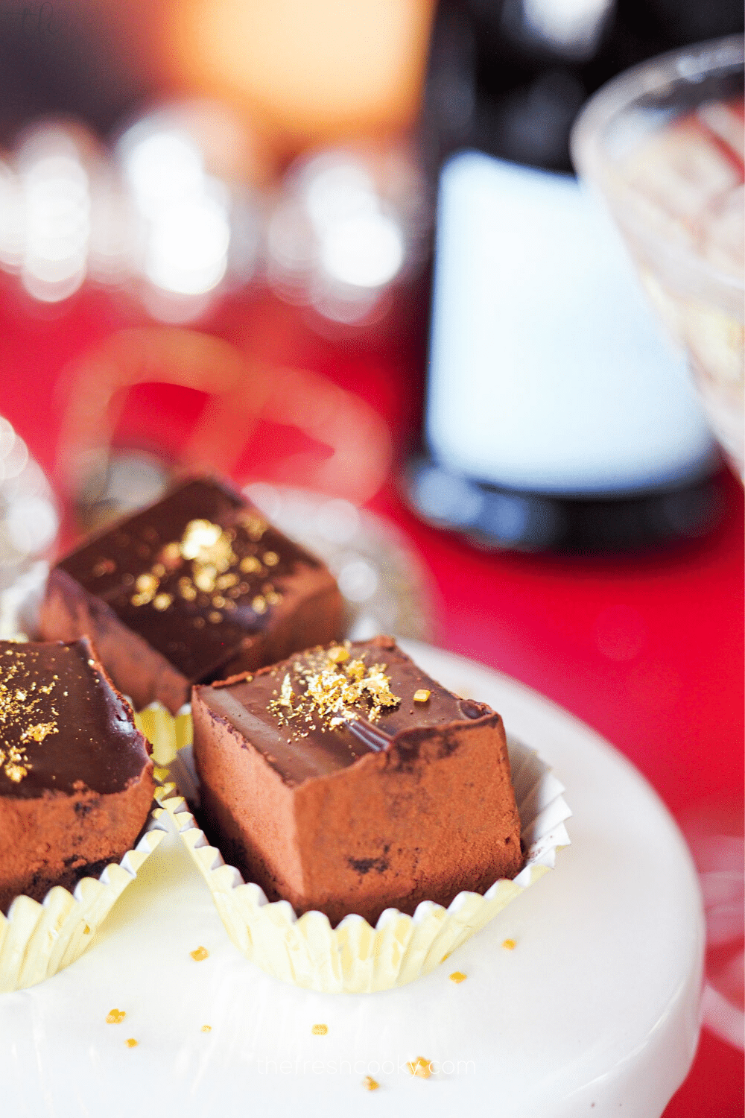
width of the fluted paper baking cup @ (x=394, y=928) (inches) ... 1.4
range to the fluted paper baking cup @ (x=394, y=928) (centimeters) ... 17.5
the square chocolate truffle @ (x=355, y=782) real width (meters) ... 0.030
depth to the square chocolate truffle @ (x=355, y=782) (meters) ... 0.172
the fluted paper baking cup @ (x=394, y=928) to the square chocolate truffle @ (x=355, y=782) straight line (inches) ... 0.6
